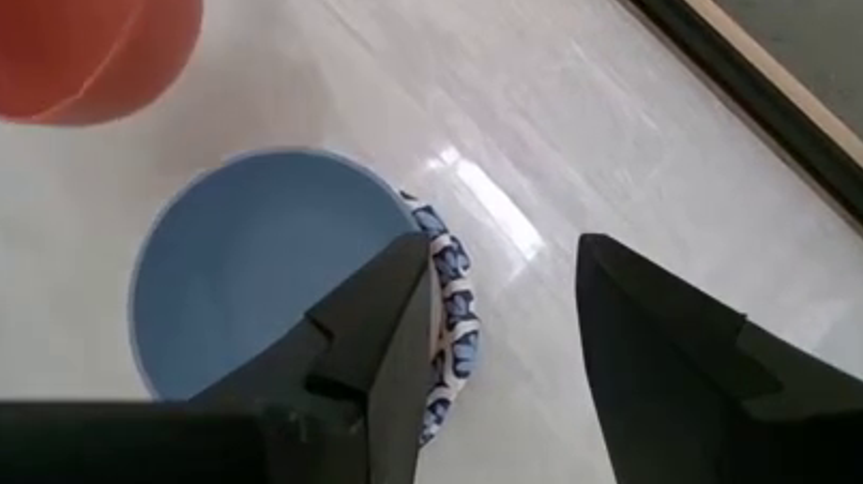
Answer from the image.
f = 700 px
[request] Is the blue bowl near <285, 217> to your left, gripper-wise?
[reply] yep
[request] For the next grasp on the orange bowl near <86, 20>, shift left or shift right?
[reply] left
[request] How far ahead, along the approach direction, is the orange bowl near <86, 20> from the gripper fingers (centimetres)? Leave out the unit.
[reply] 35.6
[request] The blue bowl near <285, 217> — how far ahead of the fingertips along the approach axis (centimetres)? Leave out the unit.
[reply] 25.8
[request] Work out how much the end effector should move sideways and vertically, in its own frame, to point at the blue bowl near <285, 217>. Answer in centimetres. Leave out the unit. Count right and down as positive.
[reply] -9.4, 11.8
